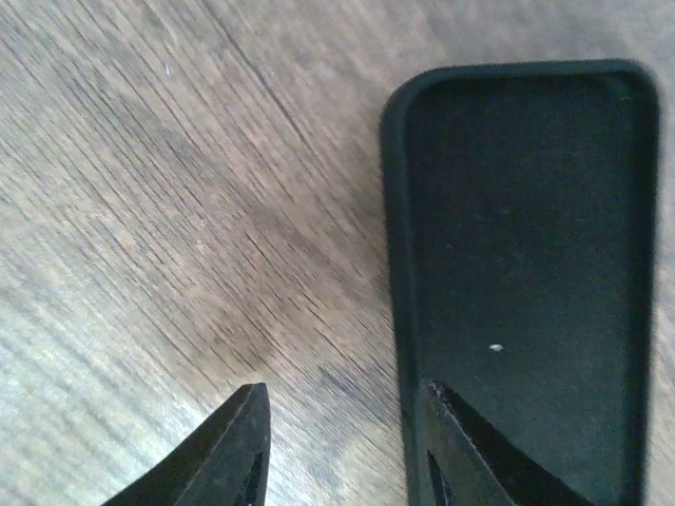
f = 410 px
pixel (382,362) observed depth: 4.5 inches
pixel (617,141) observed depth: 4.4 inches
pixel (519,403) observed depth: 4.7 inches
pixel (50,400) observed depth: 3.9 inches
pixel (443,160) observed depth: 4.0 inches
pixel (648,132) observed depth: 4.5 inches
